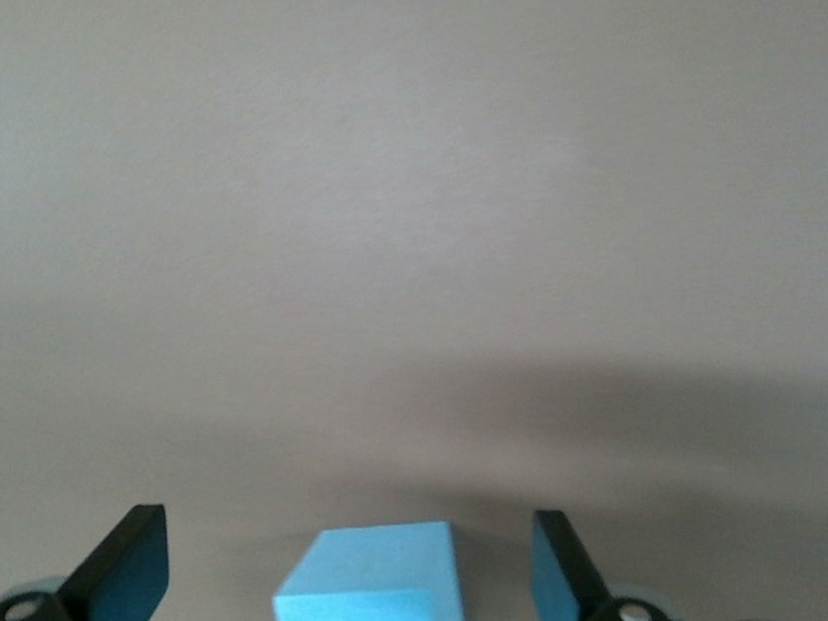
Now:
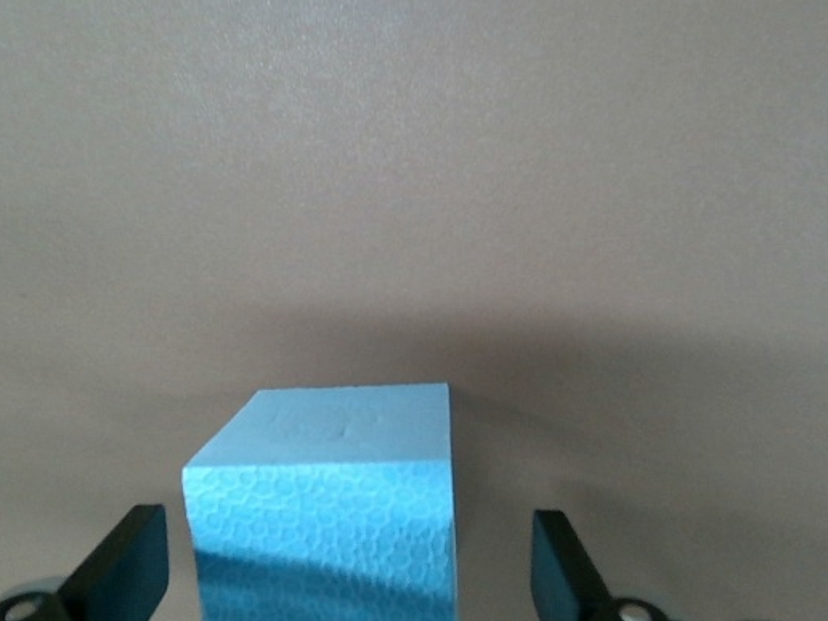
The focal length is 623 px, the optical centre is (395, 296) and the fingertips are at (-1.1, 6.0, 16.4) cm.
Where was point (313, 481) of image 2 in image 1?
[350, 606]
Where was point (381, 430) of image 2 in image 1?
[394, 564]
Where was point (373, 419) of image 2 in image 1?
[392, 554]
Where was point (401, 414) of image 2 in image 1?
[410, 549]
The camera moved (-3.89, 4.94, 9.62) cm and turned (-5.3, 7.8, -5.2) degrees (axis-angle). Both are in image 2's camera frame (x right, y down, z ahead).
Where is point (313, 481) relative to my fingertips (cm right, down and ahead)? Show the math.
In image 1: (350, 606)
Lens distortion: small
Corrected for the turn = (350, 606) rotated by (5.3, -7.8, 5.2) degrees = (242, 534)
Shift in x = 242 - 313 = -71 px
Pixels from centre = 242 - 395 = -153 px
Depth = (focal length · move right - pixels from centre · move ahead) / shift = (623 · (-3.89) - (-153) · 9.62) / (-71) = (-2423.47 - (-1471.86)) / (-71) = -951.61 / (-71) = 13.4 cm
Right of the camera = (x - centre x) · depth / focal length = (313 - 395) · 13.4 / 623 = -1.8 cm
Down from the camera = (y - centre y) · depth / focal length = (481 - 296) · 13.4 / 623 = 4.0 cm
Offset = (right, down, depth) - fingertips = (-1.8, 4.0, 13.4) - (-1.1, 6.0, 16.4) = (-0.7, -2.0, -3.0) cm
Between the fingers? no
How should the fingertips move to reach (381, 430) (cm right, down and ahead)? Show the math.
In image 1: (394, 564)
Lens distortion: small
Corrected for the turn = (394, 564) rotated by (5.3, -7.8, 5.2) degrees = (289, 496)
Shift in x = 289 - 381 = -92 px
Pixels from centre = 289 - 395 = -106 px
Depth = (focal length · move right - pixels from centre · move ahead) / shift = (623 · (-3.89) - (-106) · 9.62) / (-92) = (-2423.47 - (-1019.72)) / (-92) = -1403.75 / (-92) = 15.3 cm
Right of the camera = (x - centre x) · depth / focal length = (381 - 395) · 15.3 / 623 = -0.3 cm
Down from the camera = (y - centre y) · depth / focal length = (430 - 296) · 15.3 / 623 = 3.3 cm
Offset = (right, down, depth) - fingertips = (-0.3, 3.3, 15.3) - (-1.1, 6.0, 16.4) = (0.8, -2.7, -1.1) cm
Between the fingers? no
